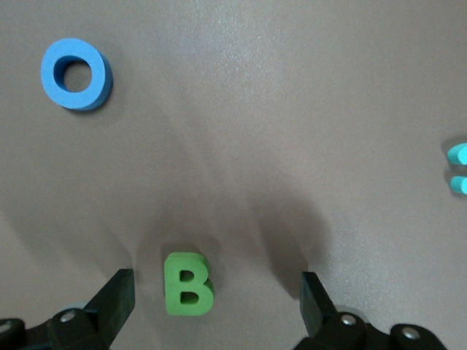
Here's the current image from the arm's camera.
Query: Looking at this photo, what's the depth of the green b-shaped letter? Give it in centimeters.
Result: 14.2
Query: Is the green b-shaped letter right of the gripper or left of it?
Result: left
